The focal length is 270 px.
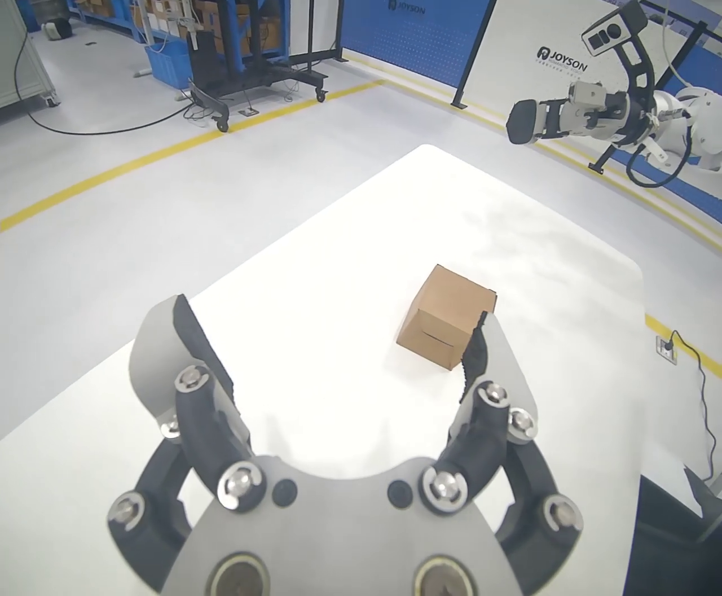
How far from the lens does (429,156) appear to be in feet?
2.162

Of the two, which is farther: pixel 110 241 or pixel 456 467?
pixel 110 241

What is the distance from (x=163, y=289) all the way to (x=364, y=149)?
156.9cm

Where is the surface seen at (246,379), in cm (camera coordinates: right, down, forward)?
(-10.7, 8.3, 29.2)

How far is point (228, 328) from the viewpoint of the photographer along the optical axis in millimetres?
326

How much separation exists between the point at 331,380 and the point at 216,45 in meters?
2.747

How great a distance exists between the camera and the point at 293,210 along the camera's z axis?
1403 millimetres

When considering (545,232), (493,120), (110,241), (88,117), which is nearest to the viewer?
(545,232)

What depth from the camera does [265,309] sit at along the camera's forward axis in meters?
0.351

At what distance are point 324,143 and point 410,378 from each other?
1.938 metres

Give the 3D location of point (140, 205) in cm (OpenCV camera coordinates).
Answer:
(-101.6, -48.4, 129.2)

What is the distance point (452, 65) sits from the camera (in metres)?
2.410

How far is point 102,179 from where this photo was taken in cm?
136.5

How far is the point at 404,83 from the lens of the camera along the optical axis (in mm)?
2769

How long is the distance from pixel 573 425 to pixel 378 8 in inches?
146.65

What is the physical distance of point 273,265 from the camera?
0.397 metres

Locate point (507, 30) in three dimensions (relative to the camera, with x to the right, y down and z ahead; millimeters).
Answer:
(1328, -2219, 1993)

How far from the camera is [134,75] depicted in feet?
7.175

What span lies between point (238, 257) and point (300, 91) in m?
2.019

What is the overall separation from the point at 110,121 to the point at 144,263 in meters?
1.462

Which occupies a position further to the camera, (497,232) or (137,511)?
(497,232)

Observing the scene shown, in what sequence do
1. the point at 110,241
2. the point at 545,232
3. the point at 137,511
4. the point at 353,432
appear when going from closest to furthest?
the point at 137,511 → the point at 353,432 → the point at 545,232 → the point at 110,241

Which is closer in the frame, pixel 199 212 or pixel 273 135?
pixel 199 212
